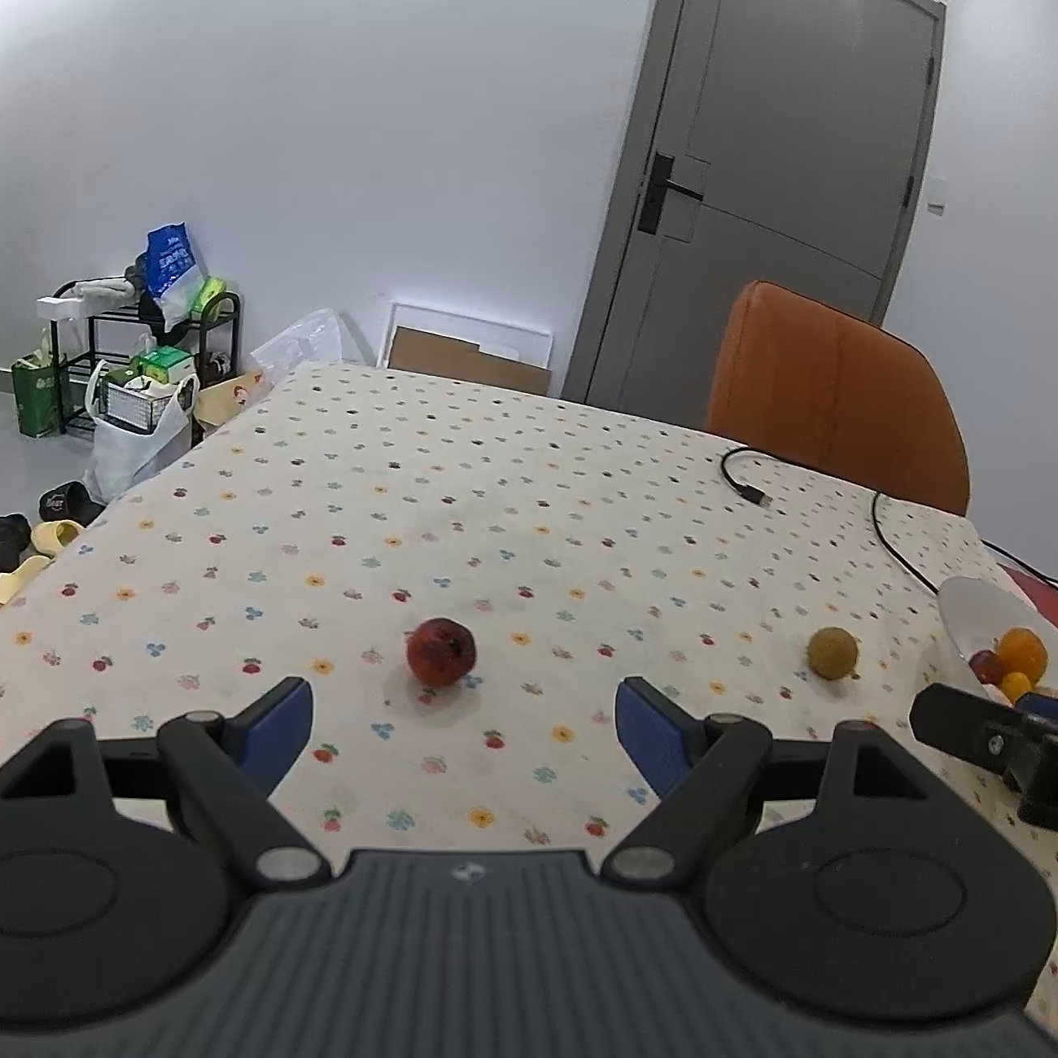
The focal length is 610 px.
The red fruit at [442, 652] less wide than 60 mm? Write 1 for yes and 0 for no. 1
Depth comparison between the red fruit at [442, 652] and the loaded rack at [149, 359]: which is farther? The loaded rack, I'd say.
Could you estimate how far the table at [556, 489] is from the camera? Roughly 366 mm from the viewpoint.
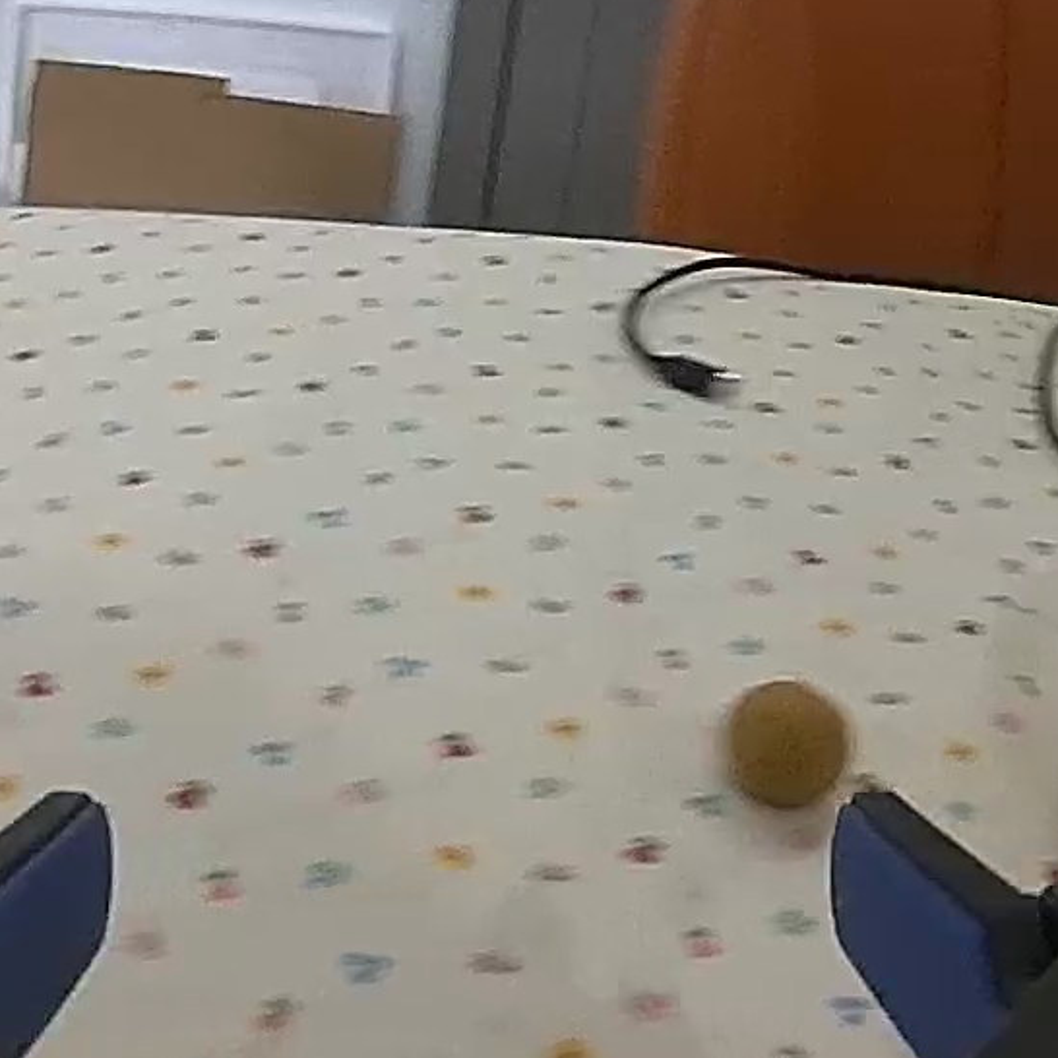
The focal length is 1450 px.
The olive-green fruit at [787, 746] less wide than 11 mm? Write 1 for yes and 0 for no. 0
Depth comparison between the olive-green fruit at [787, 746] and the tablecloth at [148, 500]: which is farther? The tablecloth, I'd say.
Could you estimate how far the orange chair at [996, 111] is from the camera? Roughly 720 mm from the viewpoint.
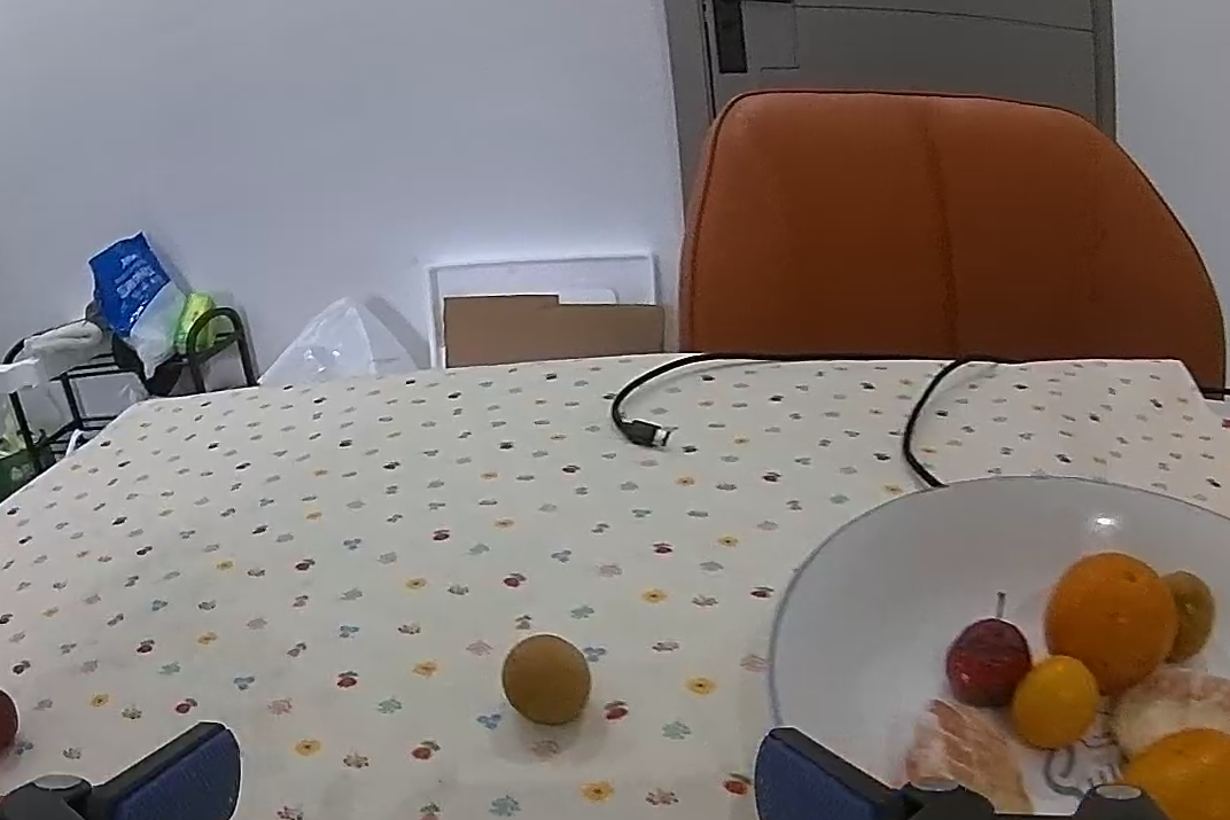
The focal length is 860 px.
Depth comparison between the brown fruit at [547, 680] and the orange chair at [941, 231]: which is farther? The orange chair, I'd say.
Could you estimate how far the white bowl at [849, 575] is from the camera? Roughly 232 mm from the viewpoint.
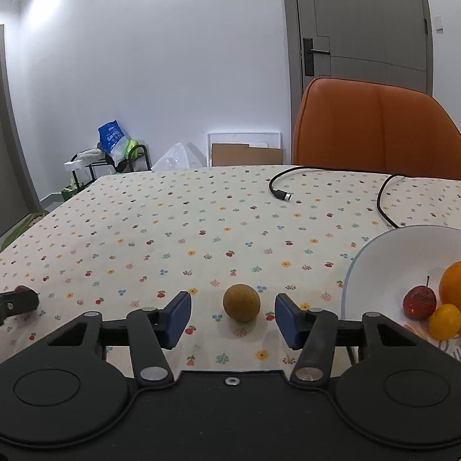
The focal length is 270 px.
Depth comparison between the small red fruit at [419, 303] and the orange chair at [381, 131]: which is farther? The orange chair, I'd say.
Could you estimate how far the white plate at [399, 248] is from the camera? Roughly 177 mm from the viewpoint.
